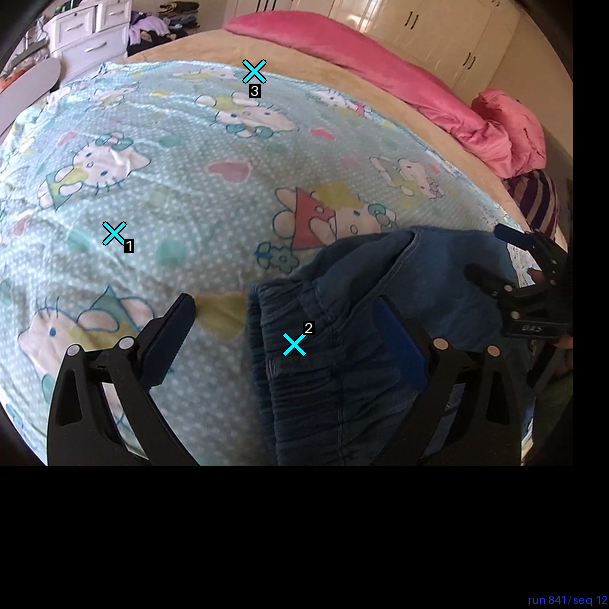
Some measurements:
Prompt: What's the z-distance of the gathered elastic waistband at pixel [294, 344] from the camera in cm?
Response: Estimated at 9.9 cm.

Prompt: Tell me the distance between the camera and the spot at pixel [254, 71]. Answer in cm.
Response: The depth is 31.9 cm.

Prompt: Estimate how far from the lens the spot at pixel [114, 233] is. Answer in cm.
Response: Close to 11.7 cm.

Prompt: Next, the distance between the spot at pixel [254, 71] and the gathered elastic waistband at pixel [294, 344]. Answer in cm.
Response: It comes to 42.3 cm.

